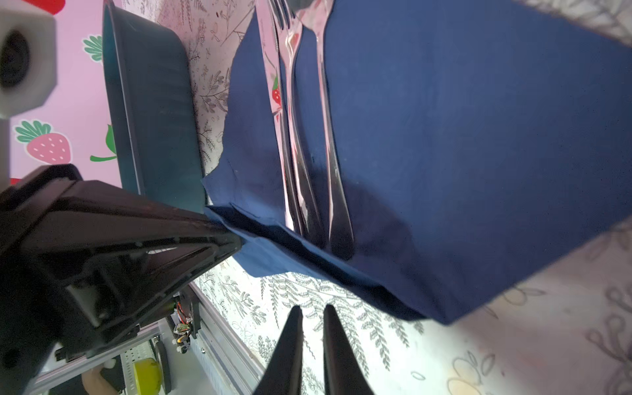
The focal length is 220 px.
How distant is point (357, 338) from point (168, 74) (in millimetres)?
289

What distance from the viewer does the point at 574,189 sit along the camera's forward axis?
6.3 cm

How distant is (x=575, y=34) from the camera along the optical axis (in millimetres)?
60

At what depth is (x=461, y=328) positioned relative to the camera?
9.0 cm

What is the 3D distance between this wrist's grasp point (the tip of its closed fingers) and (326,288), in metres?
0.05

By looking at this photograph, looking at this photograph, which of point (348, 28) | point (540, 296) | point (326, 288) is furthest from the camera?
point (326, 288)

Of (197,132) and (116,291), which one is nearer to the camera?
(116,291)

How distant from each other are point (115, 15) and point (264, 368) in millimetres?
343

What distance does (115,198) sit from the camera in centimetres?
11.0

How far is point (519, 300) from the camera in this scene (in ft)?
0.25

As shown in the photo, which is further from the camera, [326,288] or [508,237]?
[326,288]

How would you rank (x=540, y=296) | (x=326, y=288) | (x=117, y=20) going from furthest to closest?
(x=117, y=20) → (x=326, y=288) → (x=540, y=296)

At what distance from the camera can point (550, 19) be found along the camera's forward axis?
0.06 meters

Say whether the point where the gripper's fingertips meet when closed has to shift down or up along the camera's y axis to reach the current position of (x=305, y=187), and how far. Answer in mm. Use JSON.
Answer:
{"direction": "up", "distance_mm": 54}

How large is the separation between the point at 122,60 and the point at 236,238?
0.20m

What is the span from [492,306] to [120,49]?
316 millimetres

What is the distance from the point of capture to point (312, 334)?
0.16 meters

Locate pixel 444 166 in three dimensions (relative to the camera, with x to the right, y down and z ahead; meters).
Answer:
(0.051, -0.009, 0.085)

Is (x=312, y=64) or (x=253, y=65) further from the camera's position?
(x=253, y=65)

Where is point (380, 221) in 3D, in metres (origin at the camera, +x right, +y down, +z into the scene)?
(0.033, 0.013, 0.109)

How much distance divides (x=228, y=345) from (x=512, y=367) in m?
0.29

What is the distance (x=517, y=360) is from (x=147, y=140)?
0.954 ft

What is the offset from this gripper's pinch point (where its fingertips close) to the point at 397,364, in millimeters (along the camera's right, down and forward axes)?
(44, 32, 19)

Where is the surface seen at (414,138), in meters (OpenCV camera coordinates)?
(0.042, -0.021, 0.092)

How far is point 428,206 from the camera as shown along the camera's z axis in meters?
0.09

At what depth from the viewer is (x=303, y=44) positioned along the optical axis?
0.419 feet

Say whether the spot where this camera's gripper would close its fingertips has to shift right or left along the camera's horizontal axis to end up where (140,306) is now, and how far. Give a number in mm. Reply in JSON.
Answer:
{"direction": "left", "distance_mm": 87}
